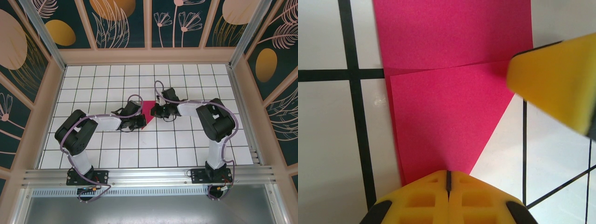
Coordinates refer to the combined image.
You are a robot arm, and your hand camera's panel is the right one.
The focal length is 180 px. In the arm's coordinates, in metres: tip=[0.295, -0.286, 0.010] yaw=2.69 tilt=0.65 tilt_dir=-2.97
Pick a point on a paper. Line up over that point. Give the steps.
Paper: pixel (447, 112)
Where the gripper would land: (446, 178)
Offset right in the picture ≈ 0.000 m
Offset up in the picture ≈ 0.034 m
Picture right, in the arm's axes = (cos(yaw), sin(yaw)) = (cos(2.69), sin(2.69)) = (-0.900, 0.436)
Picture up, in the arm's axes = (-sin(yaw), cos(yaw)) = (-0.436, -0.900)
Move = offset right × picture right + offset up × picture up = 0.000 × (-0.900, 0.436) + 0.034 × (-0.436, -0.900) = (-0.015, -0.031) m
Target = tip + move = (0.295, -0.286) + (-0.015, -0.031) = (0.280, -0.317) m
Distance to move = √((-0.015)² + (-0.031)²) = 0.034 m
Lined up to begin with (within 0.02 m)? 0.034 ≥ 0.02, so no
